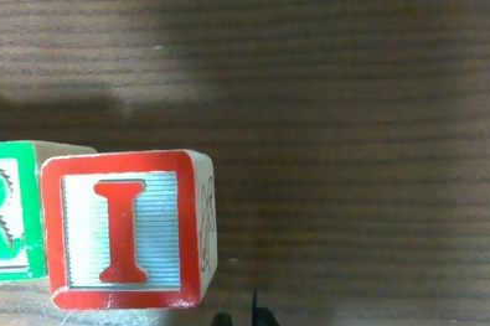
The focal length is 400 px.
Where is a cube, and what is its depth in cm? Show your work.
Pixel: (129, 210)
Edge pixels: (126, 152), (133, 307)
Size in pixels = √((133 − 126)² + (307 − 152)²) = 155 px
Physical size ≈ 2.9 cm
Distance = focal length × physical size / size in pixels = 400 × 2.9 / 155 = 7.5 cm
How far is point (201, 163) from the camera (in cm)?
8.3
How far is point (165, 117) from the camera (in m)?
0.104
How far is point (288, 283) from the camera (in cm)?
10.5
